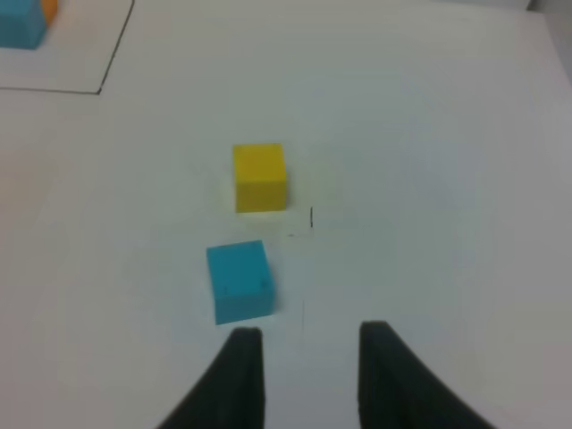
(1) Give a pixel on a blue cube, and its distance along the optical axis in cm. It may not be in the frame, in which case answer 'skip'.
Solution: (x=239, y=281), 36 cm
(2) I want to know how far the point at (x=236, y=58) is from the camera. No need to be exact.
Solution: 57 cm
